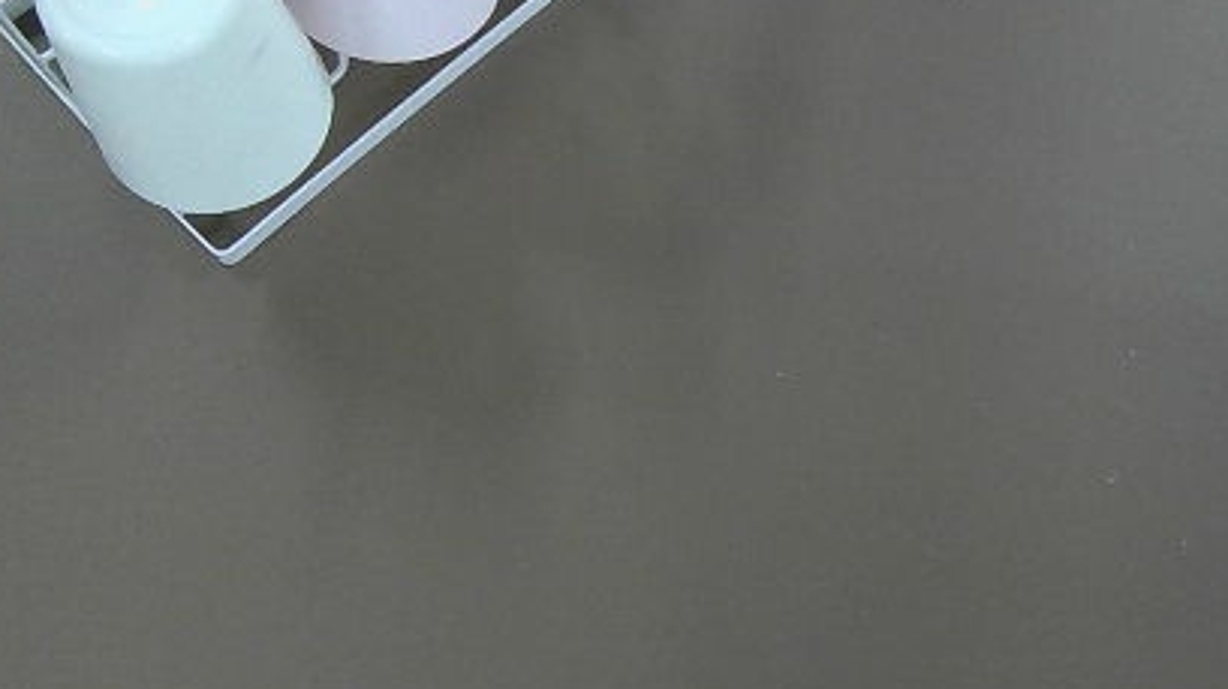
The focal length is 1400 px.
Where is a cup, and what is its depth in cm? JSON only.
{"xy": [197, 85], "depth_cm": 40.3}
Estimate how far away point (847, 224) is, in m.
0.577
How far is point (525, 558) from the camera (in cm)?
52.6
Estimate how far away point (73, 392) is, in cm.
51.6
